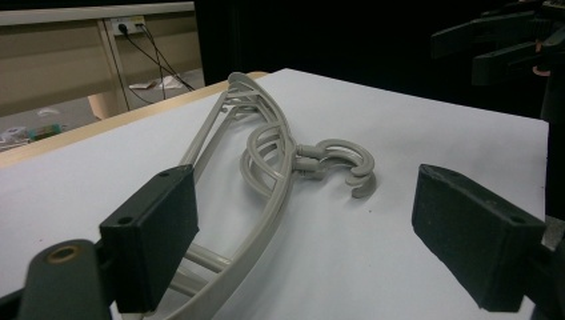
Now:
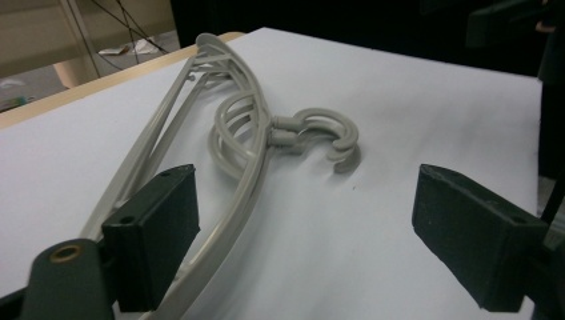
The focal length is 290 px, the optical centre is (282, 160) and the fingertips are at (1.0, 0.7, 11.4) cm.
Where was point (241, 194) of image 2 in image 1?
[272, 208]
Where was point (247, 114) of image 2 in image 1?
[274, 142]
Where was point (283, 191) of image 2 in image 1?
[305, 211]
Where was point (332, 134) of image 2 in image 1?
[350, 162]
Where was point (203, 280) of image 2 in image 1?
[233, 284]
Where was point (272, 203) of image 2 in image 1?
[295, 221]
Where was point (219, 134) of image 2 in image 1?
[250, 156]
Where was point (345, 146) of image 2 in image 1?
[362, 172]
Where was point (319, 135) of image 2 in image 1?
[338, 163]
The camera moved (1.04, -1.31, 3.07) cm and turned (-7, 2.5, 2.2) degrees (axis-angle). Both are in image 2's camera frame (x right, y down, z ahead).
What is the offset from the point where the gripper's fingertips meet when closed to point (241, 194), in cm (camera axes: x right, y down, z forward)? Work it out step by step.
Match in image 1: (272, 208)
Lens distortion: small
Corrected for the turn = (272, 208) rotated by (7, -2.5, -2.2) degrees = (261, 173)
Shift in y = 173 - 194 = -21 px
Pixels from centre = 173 - 160 = 13 px
Depth = (focal length · move down - pixels from centre · move ahead) / shift = (290 · (-1.31) - 13 · 3.07) / (-21) = (-379.9 - 39.91) / (-21) = -419.81 / (-21) = 20.0 cm
Right of the camera = (x - centre x) · depth / focal length = (241 - 282) · 20.0 / 290 = -2.8 cm
Down from the camera = (y - centre y) · depth / focal length = (194 - 160) · 20.0 / 290 = 2.3 cm
Offset = (right, down, depth) - fingertips = (-2.8, 2.3, 20.0) - (1.0, 0.7, 11.4) = (-3.8, 1.6, 8.6) cm
Would the fingertips close on that exact spot? no
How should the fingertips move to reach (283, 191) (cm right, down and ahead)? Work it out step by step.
Match in image 1: (305, 211)
Lens distortion: small
Corrected for the turn = (305, 211) rotated by (7, -2.5, -2.2) degrees = (293, 174)
Shift in y = 174 - 191 = -17 px
Pixels from centre = 174 - 160 = 14 px
Depth = (focal length · move down - pixels from centre · move ahead) / shift = (290 · (-1.31) - 14 · 3.07) / (-17) = (-379.9 - 42.98) / (-17) = -422.88 / (-17) = 24.9 cm
Right of the camera = (x - centre x) · depth / focal length = (283 - 282) · 24.9 / 290 = 0.1 cm
Down from the camera = (y - centre y) · depth / focal length = (191 - 160) · 24.9 / 290 = 2.7 cm
Offset = (right, down, depth) - fingertips = (0.1, 2.7, 24.9) - (1.0, 0.7, 11.4) = (-0.9, 2.0, 13.5) cm
Would the fingertips close on that exact spot? no
